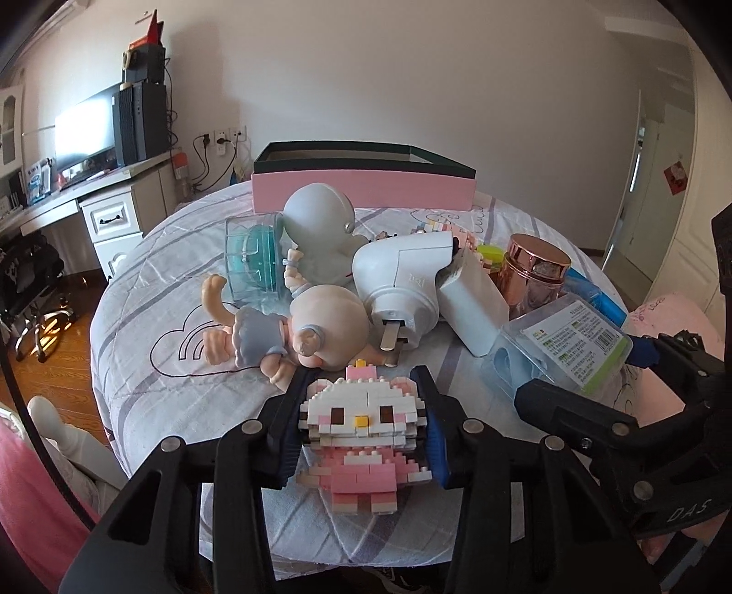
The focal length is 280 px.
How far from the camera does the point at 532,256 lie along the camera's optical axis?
0.465ft

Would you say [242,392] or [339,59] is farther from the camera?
[339,59]

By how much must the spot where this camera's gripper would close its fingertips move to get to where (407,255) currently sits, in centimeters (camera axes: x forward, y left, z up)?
(0.7, -2.4, 5.7)

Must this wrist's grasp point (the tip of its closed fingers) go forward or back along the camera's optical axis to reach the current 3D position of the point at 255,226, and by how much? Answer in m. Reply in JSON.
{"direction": "forward", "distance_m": 0.023}

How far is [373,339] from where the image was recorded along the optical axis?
0.420ft

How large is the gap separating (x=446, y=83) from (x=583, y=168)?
4.957 ft

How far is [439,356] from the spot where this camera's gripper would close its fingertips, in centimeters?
4.3

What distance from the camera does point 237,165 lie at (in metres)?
1.244

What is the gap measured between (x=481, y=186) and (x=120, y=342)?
195.4cm

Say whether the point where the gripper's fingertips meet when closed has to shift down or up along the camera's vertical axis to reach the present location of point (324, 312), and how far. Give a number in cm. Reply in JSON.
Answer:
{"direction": "up", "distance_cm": 3.0}

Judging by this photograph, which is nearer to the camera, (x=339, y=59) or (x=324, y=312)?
(x=324, y=312)

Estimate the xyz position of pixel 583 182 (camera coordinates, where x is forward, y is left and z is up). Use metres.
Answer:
(1.736, -1.978, 1.050)

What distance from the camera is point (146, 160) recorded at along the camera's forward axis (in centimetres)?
80.8

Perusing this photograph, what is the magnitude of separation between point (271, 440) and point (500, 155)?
6.576ft

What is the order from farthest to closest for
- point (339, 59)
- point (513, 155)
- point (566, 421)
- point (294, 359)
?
point (513, 155)
point (339, 59)
point (294, 359)
point (566, 421)

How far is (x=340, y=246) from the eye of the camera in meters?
0.167

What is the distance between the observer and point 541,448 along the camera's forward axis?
0.062m

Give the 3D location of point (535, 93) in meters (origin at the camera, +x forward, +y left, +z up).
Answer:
(1.247, -1.215, 1.428)

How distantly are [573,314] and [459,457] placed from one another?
0.115 meters

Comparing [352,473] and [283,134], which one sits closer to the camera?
[352,473]

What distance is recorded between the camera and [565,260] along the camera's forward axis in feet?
0.472

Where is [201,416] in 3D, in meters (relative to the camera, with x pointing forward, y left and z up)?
(0.102, 0.069, -0.051)

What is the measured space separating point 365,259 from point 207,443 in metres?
0.114

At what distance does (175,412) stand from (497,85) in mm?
2023

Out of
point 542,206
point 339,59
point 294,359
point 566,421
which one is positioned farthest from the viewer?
point 542,206

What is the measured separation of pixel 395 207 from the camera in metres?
0.334

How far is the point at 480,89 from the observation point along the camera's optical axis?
1.230 metres
